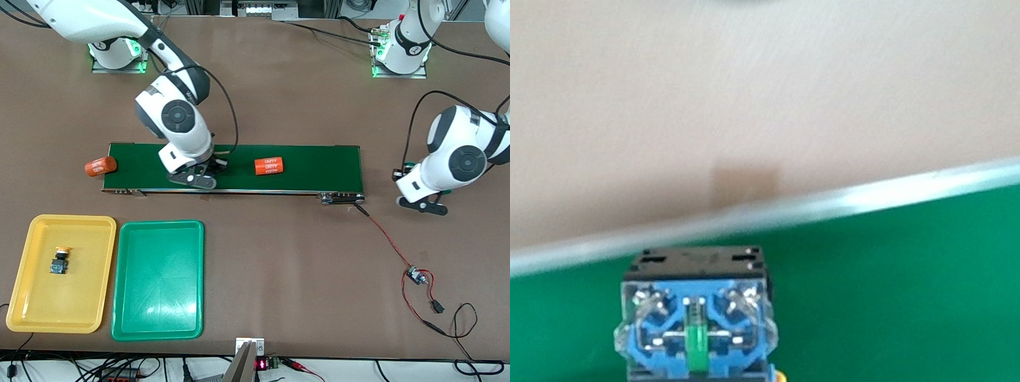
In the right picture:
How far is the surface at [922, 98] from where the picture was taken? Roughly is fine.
9 inches
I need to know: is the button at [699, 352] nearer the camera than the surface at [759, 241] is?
Yes
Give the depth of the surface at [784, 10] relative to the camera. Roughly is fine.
9 inches
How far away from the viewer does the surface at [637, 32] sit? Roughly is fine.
9 inches
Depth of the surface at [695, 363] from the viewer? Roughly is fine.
5 inches
